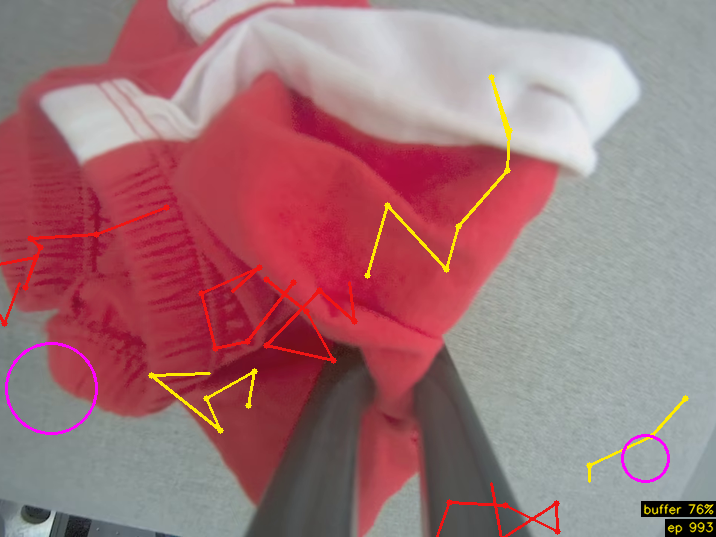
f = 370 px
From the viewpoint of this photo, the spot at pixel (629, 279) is 187 millimeters away.
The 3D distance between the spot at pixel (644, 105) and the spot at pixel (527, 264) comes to 104 millimeters.
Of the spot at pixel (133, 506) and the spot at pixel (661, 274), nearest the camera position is the spot at pixel (133, 506).
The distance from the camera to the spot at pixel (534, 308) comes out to 179 millimeters.
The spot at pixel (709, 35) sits 186 millimeters from the camera.
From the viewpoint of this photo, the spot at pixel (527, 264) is 175 millimeters away.
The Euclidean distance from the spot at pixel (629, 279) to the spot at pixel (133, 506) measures 263 millimeters.
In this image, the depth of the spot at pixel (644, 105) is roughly 179 millimeters.
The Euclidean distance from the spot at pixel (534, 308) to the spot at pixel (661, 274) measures 80 millimeters.
